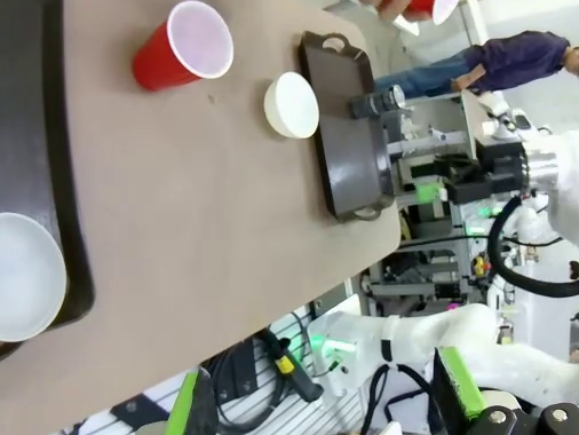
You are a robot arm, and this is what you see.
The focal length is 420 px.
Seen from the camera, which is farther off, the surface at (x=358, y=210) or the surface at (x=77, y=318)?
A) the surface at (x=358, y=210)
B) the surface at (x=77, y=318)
A
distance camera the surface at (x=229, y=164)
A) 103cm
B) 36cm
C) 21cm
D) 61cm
D
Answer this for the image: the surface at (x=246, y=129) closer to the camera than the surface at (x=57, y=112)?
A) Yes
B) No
B
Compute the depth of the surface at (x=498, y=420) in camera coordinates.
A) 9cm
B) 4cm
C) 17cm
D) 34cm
A
